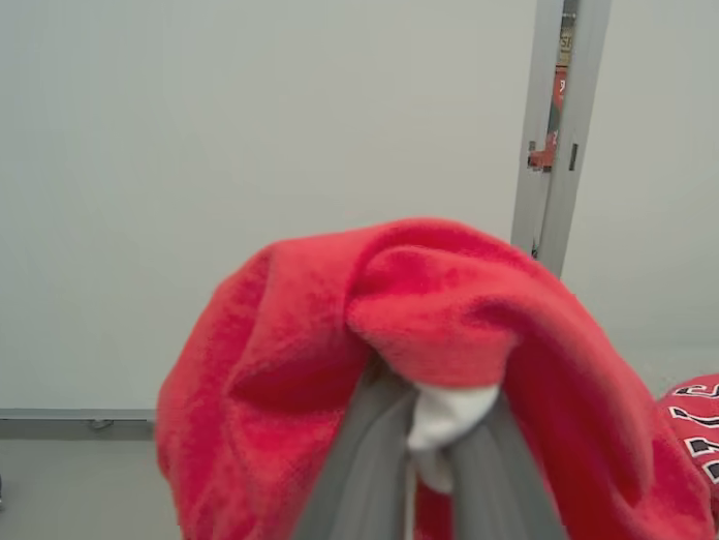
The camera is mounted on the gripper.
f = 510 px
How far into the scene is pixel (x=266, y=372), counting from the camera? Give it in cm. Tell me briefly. 9.2 cm, roughly.
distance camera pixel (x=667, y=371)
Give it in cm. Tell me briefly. Roughly 42.5 cm from the viewpoint.
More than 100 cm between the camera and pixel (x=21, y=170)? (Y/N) N.
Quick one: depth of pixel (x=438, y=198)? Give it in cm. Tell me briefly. Roughly 66.8 cm from the viewpoint.
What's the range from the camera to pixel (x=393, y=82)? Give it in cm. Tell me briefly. 61.4 cm or so.
